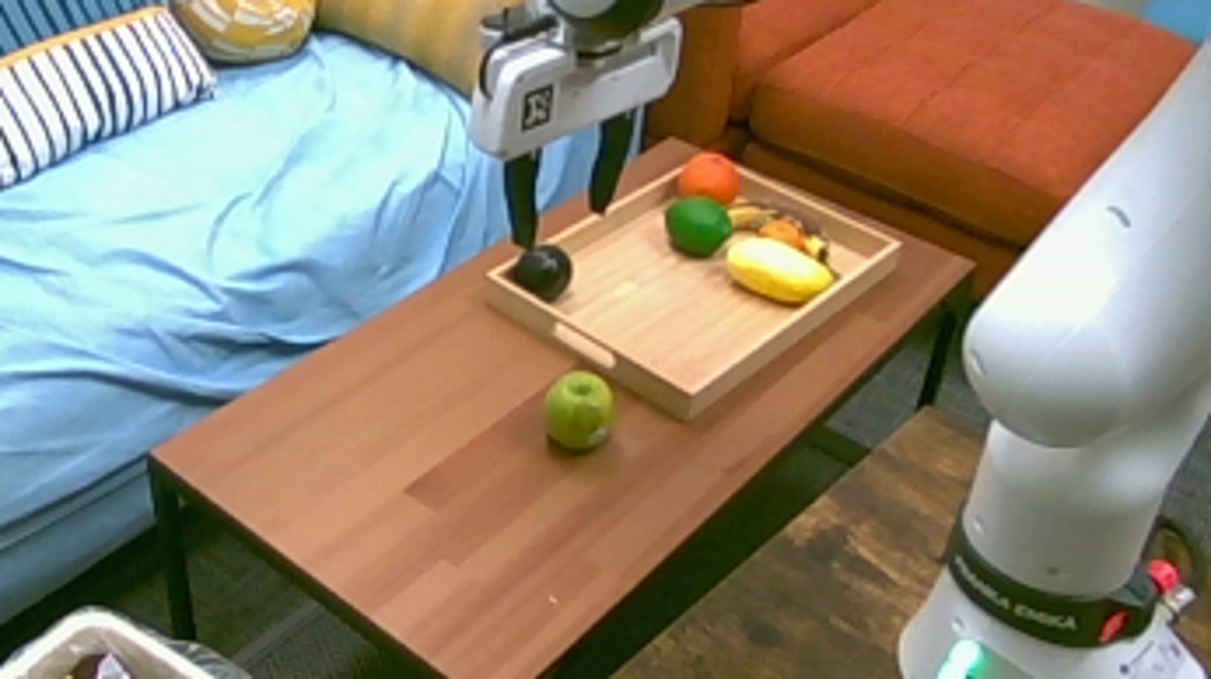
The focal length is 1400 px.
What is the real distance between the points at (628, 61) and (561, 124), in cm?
8.0
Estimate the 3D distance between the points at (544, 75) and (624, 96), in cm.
10.4
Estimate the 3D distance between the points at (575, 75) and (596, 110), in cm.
4.3
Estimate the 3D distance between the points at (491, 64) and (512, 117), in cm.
4.2
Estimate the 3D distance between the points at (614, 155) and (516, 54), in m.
0.165
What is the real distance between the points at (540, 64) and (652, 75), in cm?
13.8
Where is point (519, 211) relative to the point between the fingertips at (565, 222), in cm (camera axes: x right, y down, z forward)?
-4.0, -0.6, -4.3
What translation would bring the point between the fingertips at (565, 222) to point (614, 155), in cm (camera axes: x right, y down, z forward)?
3.8, -5.3, -1.2
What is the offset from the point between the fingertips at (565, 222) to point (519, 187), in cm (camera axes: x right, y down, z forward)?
-4.1, -2.4, -6.1
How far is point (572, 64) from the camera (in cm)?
103.2
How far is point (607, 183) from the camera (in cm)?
114.6
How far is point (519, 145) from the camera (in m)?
1.030
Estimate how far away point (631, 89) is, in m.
1.094
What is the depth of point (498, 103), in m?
1.003
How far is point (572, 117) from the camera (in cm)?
105.8
